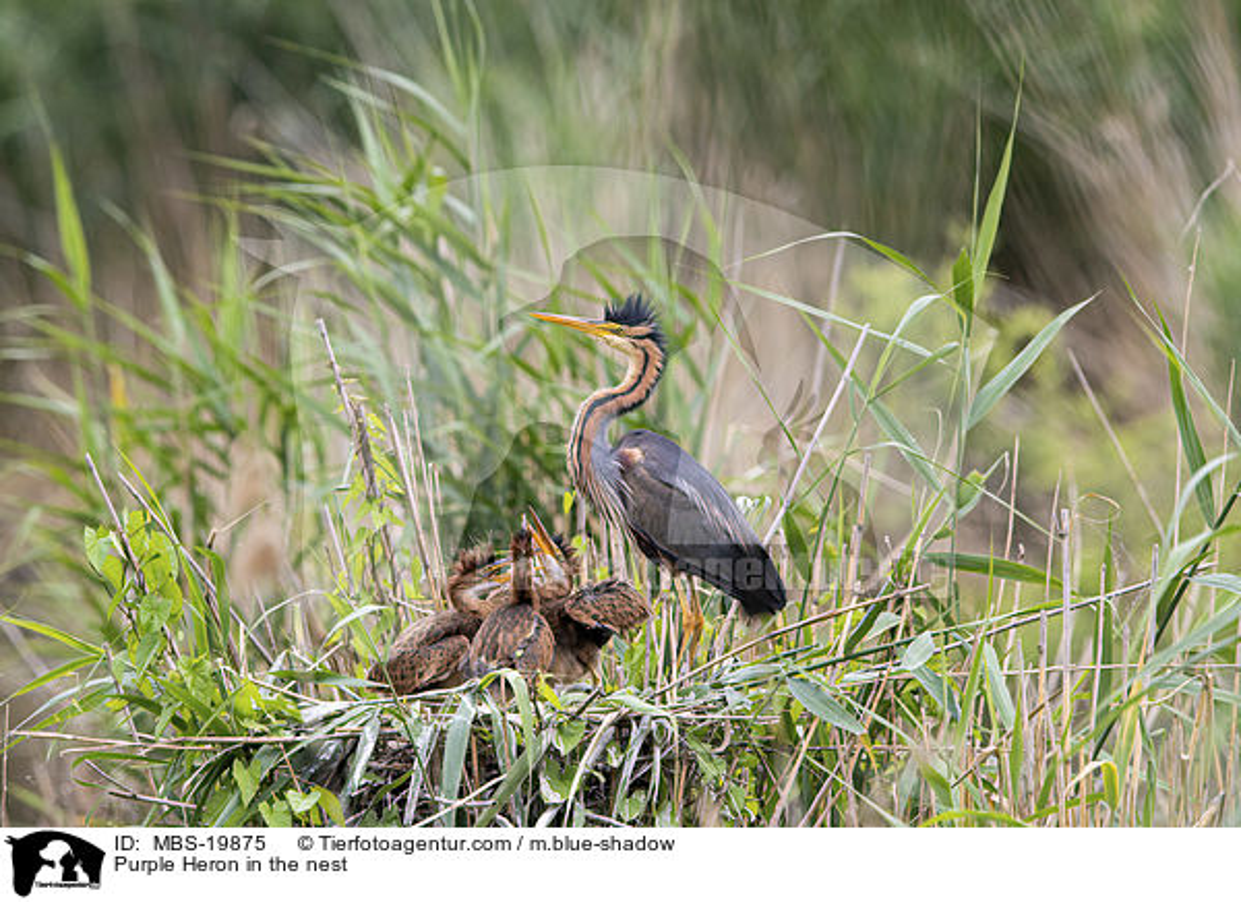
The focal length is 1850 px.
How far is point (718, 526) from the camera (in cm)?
302.2
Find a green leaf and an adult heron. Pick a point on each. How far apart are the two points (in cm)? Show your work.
Green leaf: at (995, 203), depth ≈ 297.1 cm
Adult heron: at (662, 476), depth ≈ 302.3 cm
Offset across the image ≈ 69.2 cm
Depth offset = 302.3 - 297.1 = 5.2 cm
Total distance = sqrt(offset across the image^2 + depth offset^2) = sqrt(69.2^2 + 5.2^2) = 69.4 cm
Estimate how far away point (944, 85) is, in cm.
384.7
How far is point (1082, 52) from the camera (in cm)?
375.5
